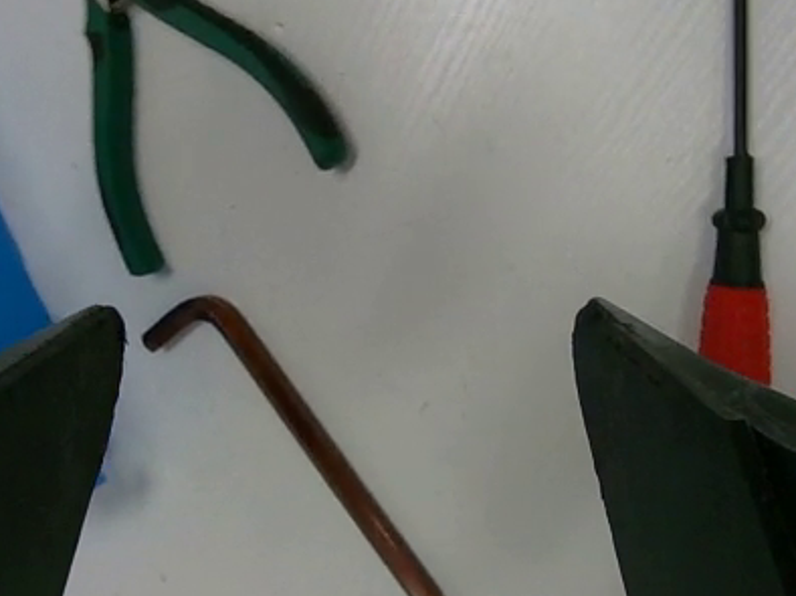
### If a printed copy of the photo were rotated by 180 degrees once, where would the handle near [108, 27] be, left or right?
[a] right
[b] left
a

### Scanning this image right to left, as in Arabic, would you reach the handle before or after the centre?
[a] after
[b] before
a

